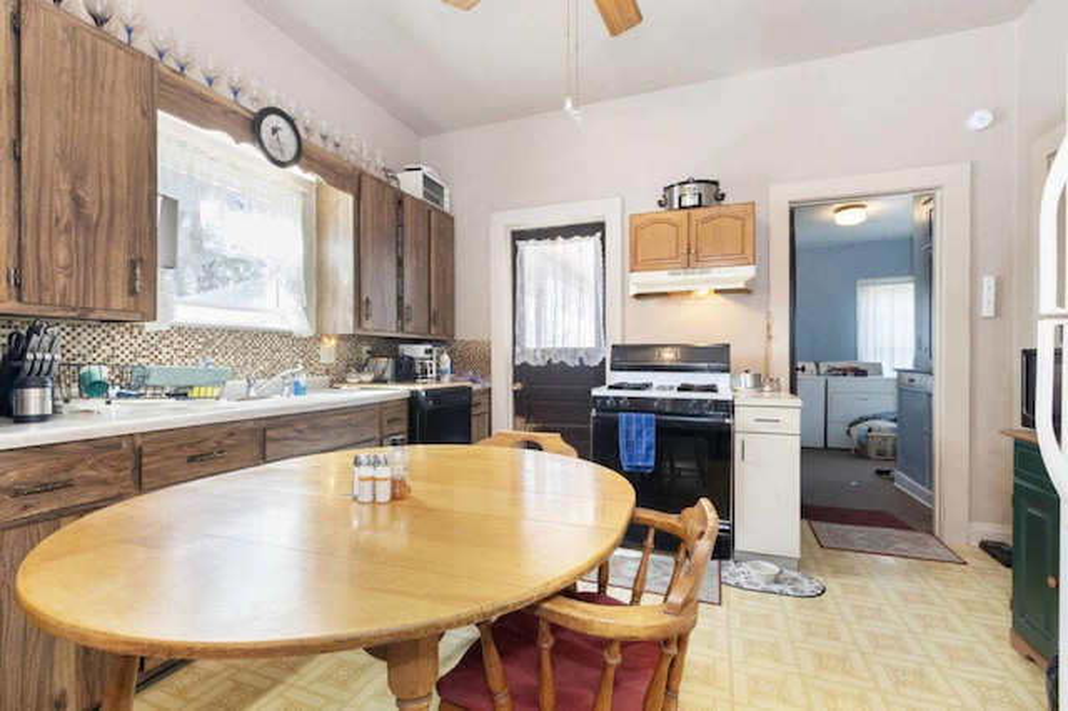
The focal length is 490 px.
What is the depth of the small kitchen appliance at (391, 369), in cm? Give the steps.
Edge pixels: (365, 369), (416, 368)
Physical size ≈ 36.1 cm
Size in the image = √((416 − 365)² + (369 − 368)²) = 51 px
Distance = focal length × physical size ÷ size in the image = 490 × 36.1 ÷ 51 = 346.8 cm
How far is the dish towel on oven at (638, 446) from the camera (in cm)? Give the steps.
Edge pixels: (636, 412), (636, 473)
Physical size ≈ 34.7 cm
Size in the image = 473 − 412 = 61 px
Distance = focal length × physical size ÷ size in the image = 490 × 34.7 ÷ 61 = 278.7 cm
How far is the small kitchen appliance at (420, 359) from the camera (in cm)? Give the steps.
Edge pixels: (399, 353), (447, 353)
Physical size ≈ 35.8 cm
Size in the image = 447 − 399 = 48 px
Distance = focal length × physical size ÷ size in the image = 490 × 35.8 ÷ 48 = 365.5 cm
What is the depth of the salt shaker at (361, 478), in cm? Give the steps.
Edge pixels: (363, 453), (363, 503)
Physical size ≈ 11.7 cm
Size in the image = 503 − 453 = 50 px
Distance = focal length × physical size ÷ size in the image = 490 × 11.7 ÷ 50 = 114.7 cm
